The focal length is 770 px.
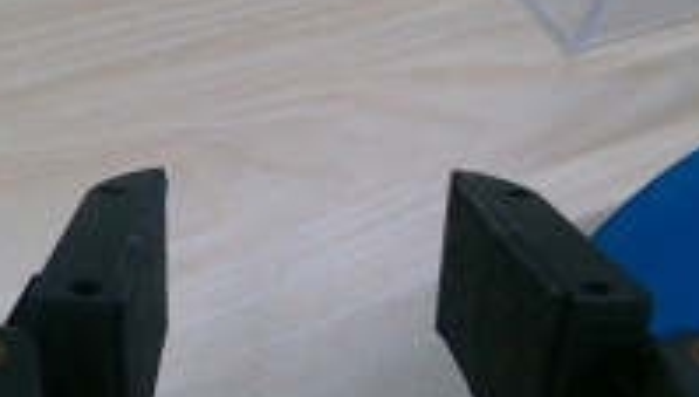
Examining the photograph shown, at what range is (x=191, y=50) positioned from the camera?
20.6cm

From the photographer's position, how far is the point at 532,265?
3.41 inches

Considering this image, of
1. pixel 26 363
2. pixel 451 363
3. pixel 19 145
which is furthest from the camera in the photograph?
pixel 19 145

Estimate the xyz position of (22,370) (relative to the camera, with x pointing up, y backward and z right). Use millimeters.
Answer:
(-16, -68, -31)

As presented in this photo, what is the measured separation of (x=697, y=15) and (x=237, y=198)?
14.2cm

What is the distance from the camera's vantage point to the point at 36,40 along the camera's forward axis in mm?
204

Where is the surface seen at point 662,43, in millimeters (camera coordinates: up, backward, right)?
(42, -223, 85)

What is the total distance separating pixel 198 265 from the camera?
166mm

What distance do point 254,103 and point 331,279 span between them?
0.181 feet

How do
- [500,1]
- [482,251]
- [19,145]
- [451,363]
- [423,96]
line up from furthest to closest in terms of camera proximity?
[500,1], [423,96], [19,145], [451,363], [482,251]

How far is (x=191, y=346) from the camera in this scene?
0.154 meters

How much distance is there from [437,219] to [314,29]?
2.74 inches

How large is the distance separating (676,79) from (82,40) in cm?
16.0

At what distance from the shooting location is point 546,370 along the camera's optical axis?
0.082 meters

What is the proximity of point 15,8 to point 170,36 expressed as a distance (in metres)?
0.047

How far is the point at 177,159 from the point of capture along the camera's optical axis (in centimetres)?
18.3

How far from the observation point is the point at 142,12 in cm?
21.4

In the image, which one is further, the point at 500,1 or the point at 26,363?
the point at 500,1

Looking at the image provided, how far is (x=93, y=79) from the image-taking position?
0.645 ft

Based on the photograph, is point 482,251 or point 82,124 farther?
point 82,124

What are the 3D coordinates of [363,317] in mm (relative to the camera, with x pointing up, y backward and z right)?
(-25, -162, 3)

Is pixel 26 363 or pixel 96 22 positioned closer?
pixel 26 363
